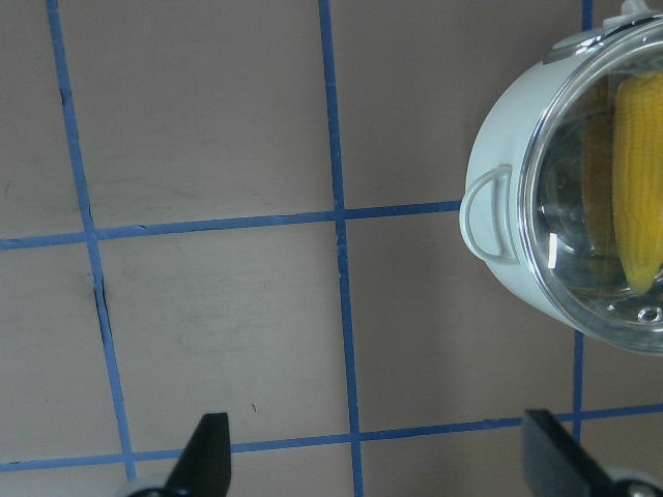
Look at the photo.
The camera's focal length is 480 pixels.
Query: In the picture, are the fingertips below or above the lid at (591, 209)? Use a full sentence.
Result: In the picture, the fingertips are below the lid at (591, 209).
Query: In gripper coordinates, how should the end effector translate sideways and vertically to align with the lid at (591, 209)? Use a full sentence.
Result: The alignment correction needed for the lid at (591, 209) in the tool frame is 213 mm right and 65 mm up.
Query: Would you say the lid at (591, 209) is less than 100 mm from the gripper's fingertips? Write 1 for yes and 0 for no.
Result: 0
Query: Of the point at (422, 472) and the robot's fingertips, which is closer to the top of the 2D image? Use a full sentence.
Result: The robot's fingertips are closer to the top edge than the point at (422, 472).
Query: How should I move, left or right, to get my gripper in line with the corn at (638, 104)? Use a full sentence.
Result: To center on the corn at (638, 104), the arm must translate right.
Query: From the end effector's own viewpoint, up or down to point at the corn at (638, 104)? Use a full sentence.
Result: For the jaws to point directly at the corn at (638, 104), the camera frame direction is up.
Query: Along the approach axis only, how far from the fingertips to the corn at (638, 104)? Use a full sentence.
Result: The forward offset of the corn at (638, 104) from the gripper's fingertips along the approach axis is 225 mm.
